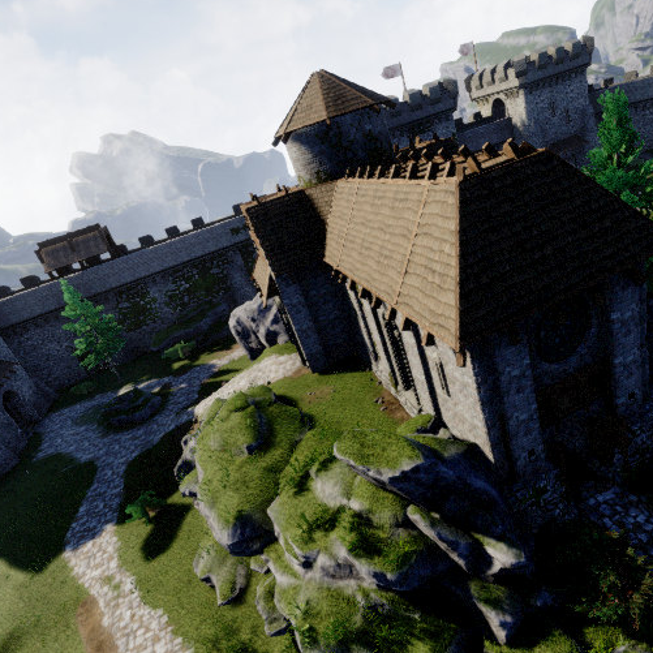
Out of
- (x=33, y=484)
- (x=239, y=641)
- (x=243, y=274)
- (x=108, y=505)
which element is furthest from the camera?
(x=243, y=274)

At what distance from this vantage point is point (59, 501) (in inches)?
1091

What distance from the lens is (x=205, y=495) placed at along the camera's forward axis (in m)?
17.1

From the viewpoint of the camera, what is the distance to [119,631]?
18260 mm

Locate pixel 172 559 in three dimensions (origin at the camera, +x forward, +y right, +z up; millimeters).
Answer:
(20291, -6925, -10573)

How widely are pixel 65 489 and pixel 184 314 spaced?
20.2 meters

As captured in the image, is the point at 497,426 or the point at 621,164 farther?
the point at 621,164

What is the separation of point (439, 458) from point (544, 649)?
4848 millimetres

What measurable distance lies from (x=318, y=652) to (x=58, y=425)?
114 feet

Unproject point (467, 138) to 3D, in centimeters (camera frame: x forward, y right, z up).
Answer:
(5025, 1787, 2382)

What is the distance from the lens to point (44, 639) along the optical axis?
66.6 ft

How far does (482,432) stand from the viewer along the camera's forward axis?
11.6 metres

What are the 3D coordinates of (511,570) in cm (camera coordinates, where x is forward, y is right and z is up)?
(1059, 471, -613)

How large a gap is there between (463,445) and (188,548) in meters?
14.9

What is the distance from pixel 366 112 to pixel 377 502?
1700cm

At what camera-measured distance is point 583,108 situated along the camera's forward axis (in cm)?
5004

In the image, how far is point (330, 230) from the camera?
19.8 meters

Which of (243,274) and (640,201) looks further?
(243,274)

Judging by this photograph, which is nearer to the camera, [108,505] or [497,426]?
[497,426]

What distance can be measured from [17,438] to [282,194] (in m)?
31.5

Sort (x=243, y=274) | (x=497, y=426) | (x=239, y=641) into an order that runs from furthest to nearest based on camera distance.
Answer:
1. (x=243, y=274)
2. (x=239, y=641)
3. (x=497, y=426)

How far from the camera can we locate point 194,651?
16.2m

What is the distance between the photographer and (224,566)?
18.2 metres
